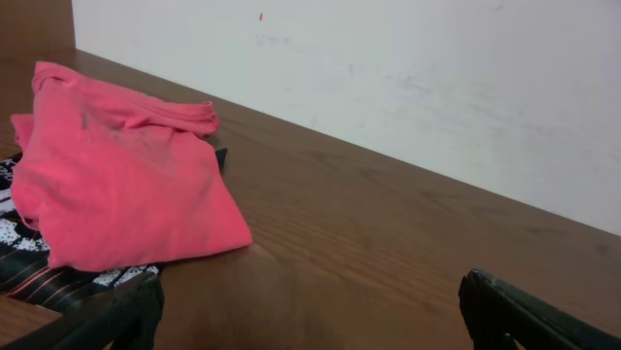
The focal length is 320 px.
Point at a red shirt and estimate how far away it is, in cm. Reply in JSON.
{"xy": [117, 185], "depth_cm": 24.1}
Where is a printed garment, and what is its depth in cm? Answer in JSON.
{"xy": [29, 257], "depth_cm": 21.8}
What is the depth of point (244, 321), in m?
0.256
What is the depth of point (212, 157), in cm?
35.9
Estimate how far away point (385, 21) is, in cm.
49.7
